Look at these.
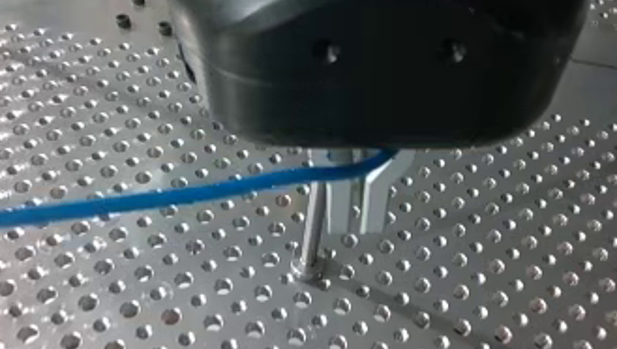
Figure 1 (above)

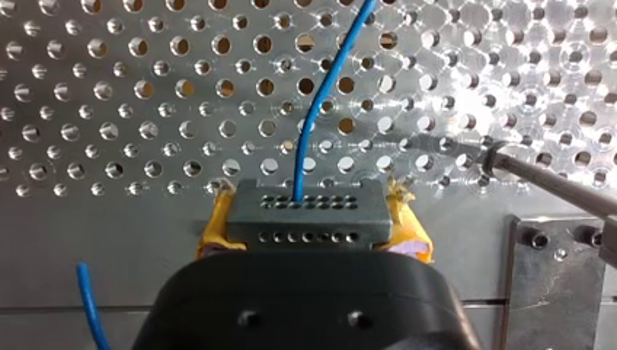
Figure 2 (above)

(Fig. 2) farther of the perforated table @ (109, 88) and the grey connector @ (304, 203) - The perforated table.
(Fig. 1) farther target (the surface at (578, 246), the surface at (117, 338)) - The surface at (578, 246).
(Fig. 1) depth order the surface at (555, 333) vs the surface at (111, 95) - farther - The surface at (111, 95).
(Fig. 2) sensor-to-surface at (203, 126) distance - 22 cm.
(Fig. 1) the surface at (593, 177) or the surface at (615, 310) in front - The surface at (615, 310).
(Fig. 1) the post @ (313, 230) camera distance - 27 cm.
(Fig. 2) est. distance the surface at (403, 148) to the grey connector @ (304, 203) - 12 cm.
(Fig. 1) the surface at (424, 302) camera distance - 29 cm.
